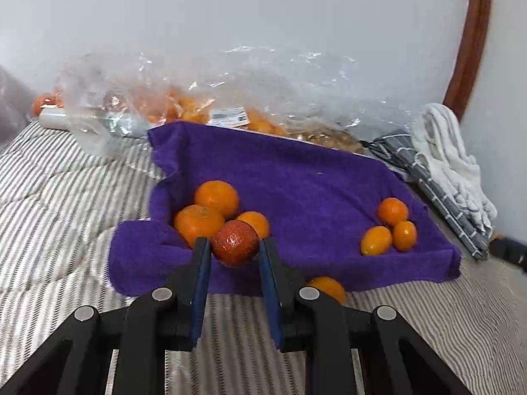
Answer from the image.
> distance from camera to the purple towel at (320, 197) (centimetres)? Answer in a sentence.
Measured from the camera, the purple towel at (320, 197) is 30.9 centimetres away.
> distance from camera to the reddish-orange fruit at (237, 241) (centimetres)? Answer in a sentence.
Measured from the camera, the reddish-orange fruit at (237, 241) is 11.5 centimetres away.
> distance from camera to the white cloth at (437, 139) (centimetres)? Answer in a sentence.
Measured from the camera, the white cloth at (437, 139) is 38.3 centimetres away.
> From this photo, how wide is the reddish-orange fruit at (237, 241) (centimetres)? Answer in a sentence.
From the image, the width of the reddish-orange fruit at (237, 241) is estimated at 2.2 centimetres.
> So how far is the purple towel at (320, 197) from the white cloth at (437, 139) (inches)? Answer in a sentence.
The vector from the purple towel at (320, 197) to the white cloth at (437, 139) has a length of 12.3 inches.
